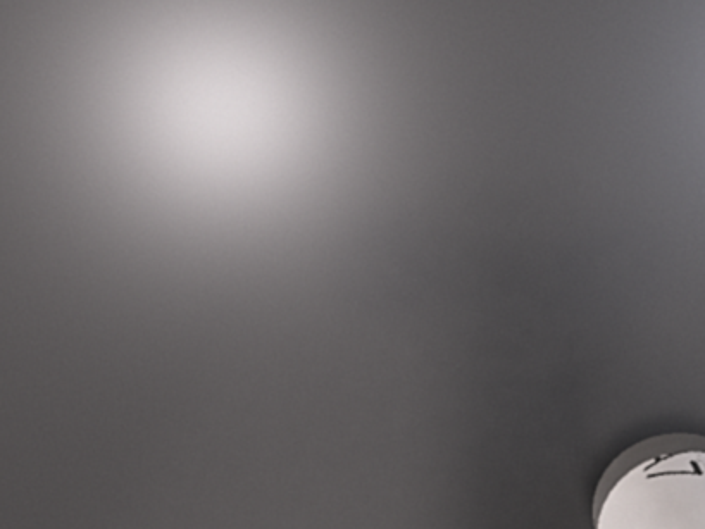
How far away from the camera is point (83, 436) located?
276 millimetres

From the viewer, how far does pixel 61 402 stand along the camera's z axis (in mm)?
276

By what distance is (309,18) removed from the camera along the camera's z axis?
0.24 m

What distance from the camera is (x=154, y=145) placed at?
0.835ft

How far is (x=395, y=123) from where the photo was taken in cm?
23.9

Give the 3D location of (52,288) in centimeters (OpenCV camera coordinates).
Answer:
(-9.6, 0.8, 26.9)

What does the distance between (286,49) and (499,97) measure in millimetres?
64

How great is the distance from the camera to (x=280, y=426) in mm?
262

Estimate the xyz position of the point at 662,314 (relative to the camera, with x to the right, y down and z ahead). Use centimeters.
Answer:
(9.3, 1.5, 23.3)

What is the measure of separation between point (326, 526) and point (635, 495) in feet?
0.34

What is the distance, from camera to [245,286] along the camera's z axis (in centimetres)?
25.7

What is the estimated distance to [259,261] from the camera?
25.4 centimetres

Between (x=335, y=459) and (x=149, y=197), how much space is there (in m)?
0.10

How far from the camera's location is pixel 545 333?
241 mm

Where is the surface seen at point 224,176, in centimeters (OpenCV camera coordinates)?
(-3.9, -2.7, 25.2)
